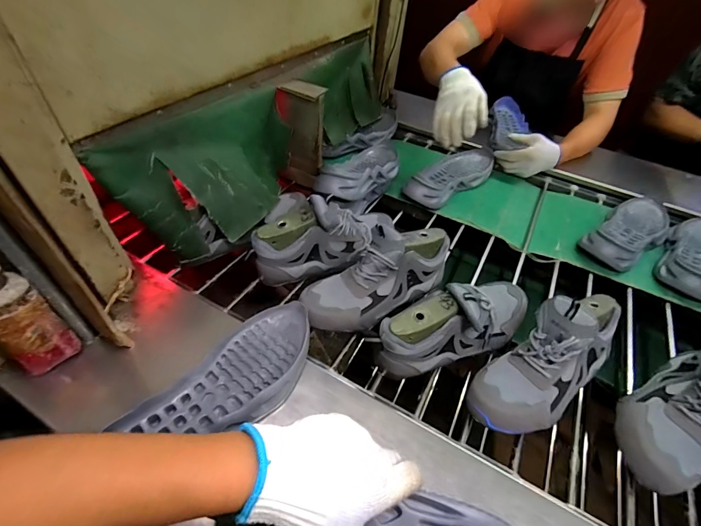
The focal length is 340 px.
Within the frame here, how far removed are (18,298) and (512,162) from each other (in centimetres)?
101.1

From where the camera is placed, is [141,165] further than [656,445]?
Yes

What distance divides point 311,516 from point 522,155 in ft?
3.01

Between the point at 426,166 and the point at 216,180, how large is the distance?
1.836ft

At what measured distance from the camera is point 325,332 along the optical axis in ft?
2.74

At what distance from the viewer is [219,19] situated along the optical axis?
53.5 centimetres

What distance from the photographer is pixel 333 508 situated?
0.26 meters

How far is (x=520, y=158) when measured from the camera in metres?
0.89

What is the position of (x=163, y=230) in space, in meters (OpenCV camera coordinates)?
(-0.308, -0.054, 0.567)

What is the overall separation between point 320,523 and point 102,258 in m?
0.45

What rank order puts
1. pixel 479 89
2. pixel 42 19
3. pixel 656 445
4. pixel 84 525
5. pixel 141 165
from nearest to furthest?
pixel 84 525, pixel 42 19, pixel 656 445, pixel 141 165, pixel 479 89

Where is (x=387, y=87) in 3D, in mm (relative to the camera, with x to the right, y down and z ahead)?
(129, -601, 1183)

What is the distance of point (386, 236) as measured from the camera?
1.811 feet

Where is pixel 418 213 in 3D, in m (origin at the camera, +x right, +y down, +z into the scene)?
(0.231, -0.170, 1.178)

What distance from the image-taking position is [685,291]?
2.206ft

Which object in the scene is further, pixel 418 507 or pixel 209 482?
pixel 418 507

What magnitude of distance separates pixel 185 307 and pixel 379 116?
802mm

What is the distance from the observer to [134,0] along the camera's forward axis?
0.42m

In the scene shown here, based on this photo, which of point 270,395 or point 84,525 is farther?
point 270,395

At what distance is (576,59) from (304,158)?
83.8cm

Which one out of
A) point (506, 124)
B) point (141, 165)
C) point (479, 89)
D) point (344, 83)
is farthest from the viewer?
point (506, 124)

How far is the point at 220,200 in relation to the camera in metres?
0.59

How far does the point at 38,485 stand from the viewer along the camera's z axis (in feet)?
0.66
